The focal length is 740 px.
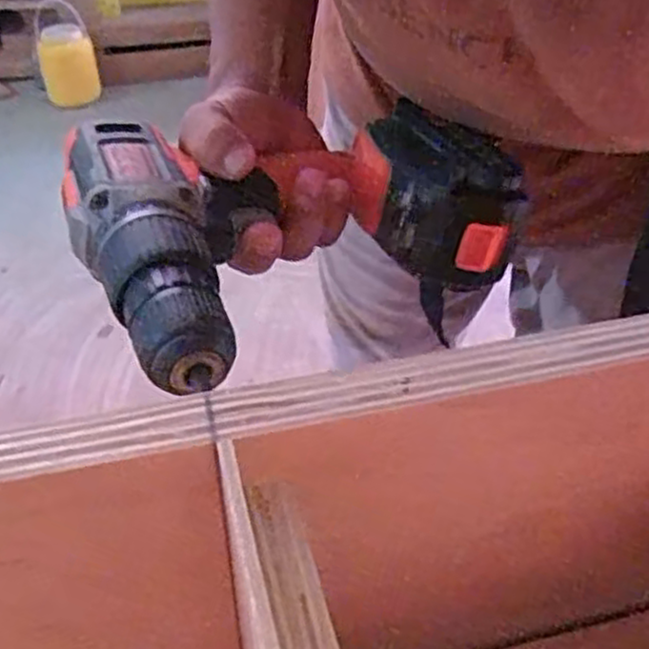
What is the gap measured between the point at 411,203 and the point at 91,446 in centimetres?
24.6

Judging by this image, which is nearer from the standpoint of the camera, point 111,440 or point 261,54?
point 111,440

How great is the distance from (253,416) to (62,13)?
86.96 inches

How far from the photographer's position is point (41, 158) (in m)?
2.171

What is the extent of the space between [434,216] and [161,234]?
0.148 meters

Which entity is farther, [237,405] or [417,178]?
[417,178]

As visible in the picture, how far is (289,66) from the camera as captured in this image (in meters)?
0.443

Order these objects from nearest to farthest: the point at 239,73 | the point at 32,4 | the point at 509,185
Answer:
1. the point at 509,185
2. the point at 239,73
3. the point at 32,4

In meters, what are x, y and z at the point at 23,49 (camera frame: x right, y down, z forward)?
(-0.941, -0.861, 2.272)

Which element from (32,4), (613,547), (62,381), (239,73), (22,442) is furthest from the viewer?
(32,4)

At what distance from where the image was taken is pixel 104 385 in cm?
138.8

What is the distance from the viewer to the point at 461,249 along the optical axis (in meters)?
0.395

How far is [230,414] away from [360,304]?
18.54 inches

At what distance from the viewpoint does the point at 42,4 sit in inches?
79.24

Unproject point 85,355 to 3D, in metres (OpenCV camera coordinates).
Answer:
(-0.464, 0.061, 1.430)

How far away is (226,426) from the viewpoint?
197 mm

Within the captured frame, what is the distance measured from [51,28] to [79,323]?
3.403 ft

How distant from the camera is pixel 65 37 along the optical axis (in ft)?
6.854

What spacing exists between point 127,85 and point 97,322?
905 mm

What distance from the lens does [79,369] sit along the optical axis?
1.410m

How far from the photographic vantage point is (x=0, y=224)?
1996mm

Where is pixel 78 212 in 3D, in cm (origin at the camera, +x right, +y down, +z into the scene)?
(-11.3, -5.1, 33.8)
